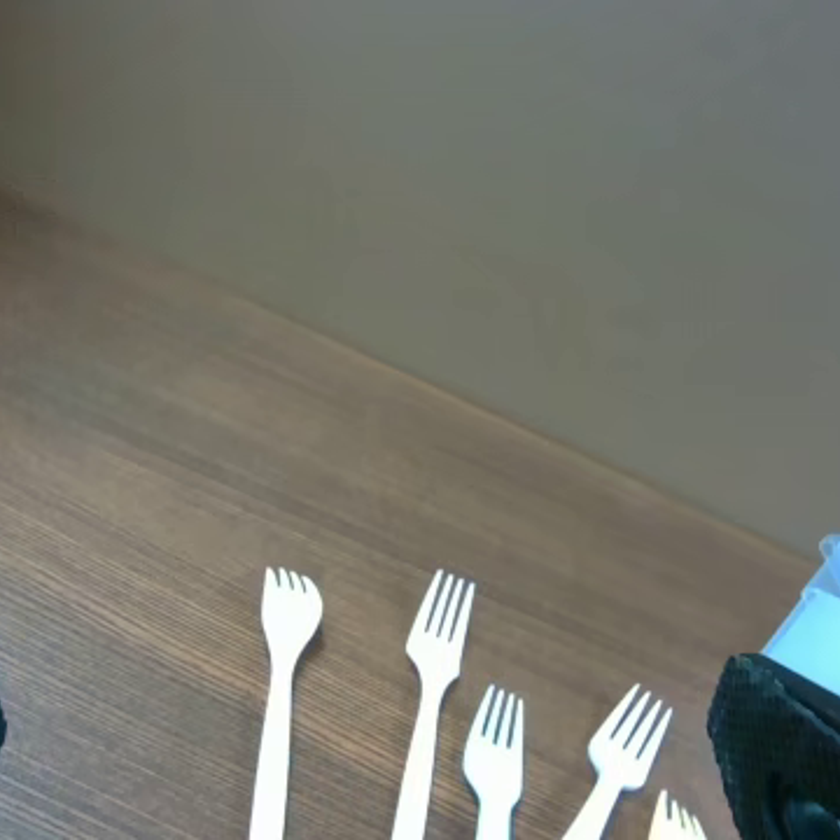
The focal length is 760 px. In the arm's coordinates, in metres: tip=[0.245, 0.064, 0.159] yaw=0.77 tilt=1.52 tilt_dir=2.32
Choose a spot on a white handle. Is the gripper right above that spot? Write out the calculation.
White handle: at (416, 789)
Where the gripper would land: below the picture
Offset right in the picture ≈ 0.089 m
Offset up in the picture ≈ 0.120 m
Picture right, in the arm's axes = (cos(yaw), sin(yaw)) = (cos(0.77), sin(0.77)) = (0.718, 0.696)
Picture up, in the arm's axes = (-sin(yaw), cos(yaw)) = (-0.696, 0.718)
Move = offset right × picture right + offset up × picture up = 0.089 × (0.718, 0.696) + 0.120 × (-0.696, 0.718) = (-0.020, 0.148) m
Goal = tip + move = (0.245, 0.064) + (-0.020, 0.148) = (0.225, 0.212) m
Length of the move = √((-0.020)² + 0.148²) = 0.149 m
Lined up (within 0.02 m)? 0.149 ≥ 0.02, so no
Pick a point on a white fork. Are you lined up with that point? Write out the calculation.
White fork: at (292, 593)
Where the gripper would land: below the picture
Offset right in the picture ≈ 0.028 m
Offset up in the picture ≈ 0.198 m
Picture right, in the arm's axes = (cos(yaw), sin(yaw)) = (cos(0.77), sin(0.77)) = (0.718, 0.696)
Picture up, in the arm's axes = (-sin(yaw), cos(yaw)) = (-0.696, 0.718)
Move = offset right × picture right + offset up × picture up = 0.028 × (0.718, 0.696) + 0.198 × (-0.696, 0.718) = (-0.118, 0.162) m
Goal = tip + move = (0.245, 0.064) + (-0.118, 0.162) = (0.127, 0.226) m
Length of the move = √((-0.118)² + 0.162²) = 0.200 m
Lined up (within 0.02 m)? 0.200 ≥ 0.02, so no
